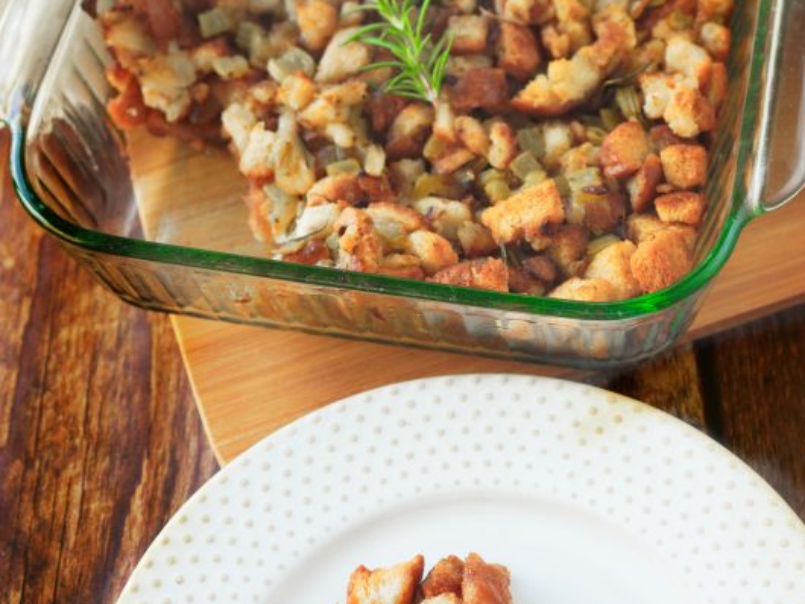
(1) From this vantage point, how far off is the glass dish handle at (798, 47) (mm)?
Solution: 779 millimetres
